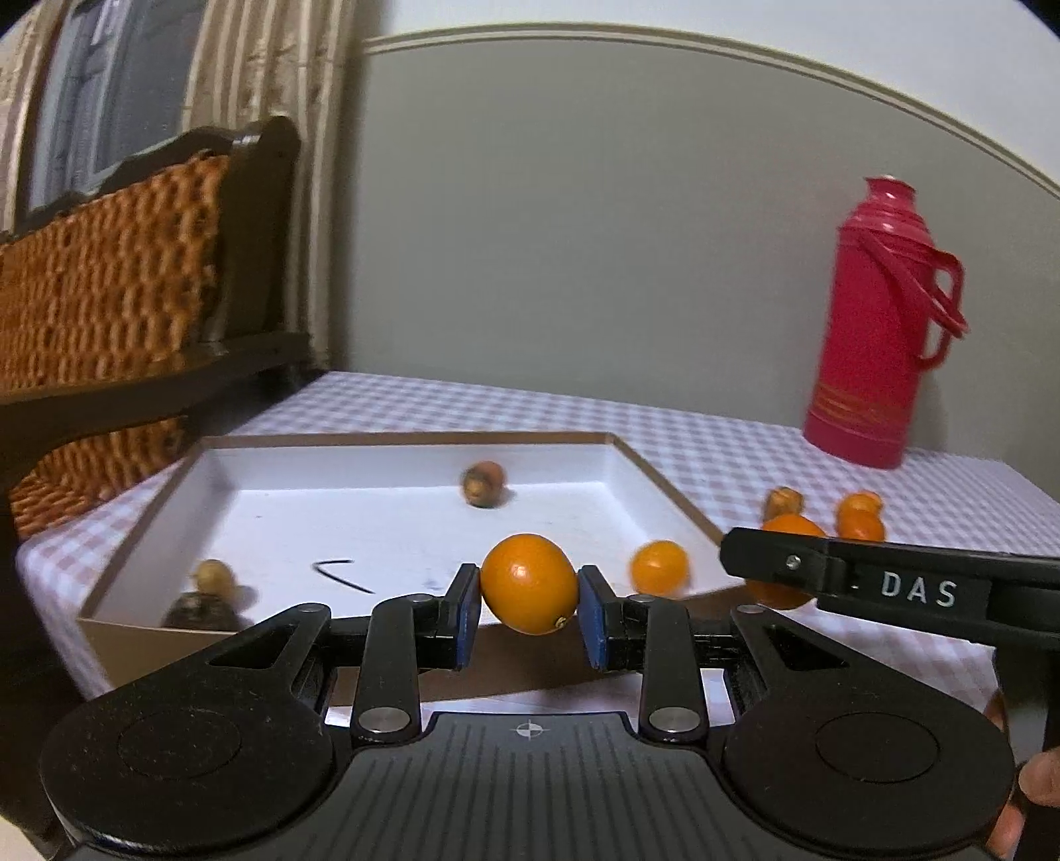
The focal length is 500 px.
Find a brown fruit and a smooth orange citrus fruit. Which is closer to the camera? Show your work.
Brown fruit: pixel (483, 483), depth: about 34.6 cm
Smooth orange citrus fruit: pixel (528, 583), depth: about 13.8 cm
Compare the depths: 13.8 < 34.6
Answer: smooth orange citrus fruit
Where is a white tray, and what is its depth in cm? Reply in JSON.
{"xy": [615, 463], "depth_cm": 39.0}
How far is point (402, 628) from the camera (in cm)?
9.0
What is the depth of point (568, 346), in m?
0.677
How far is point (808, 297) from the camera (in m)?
0.587
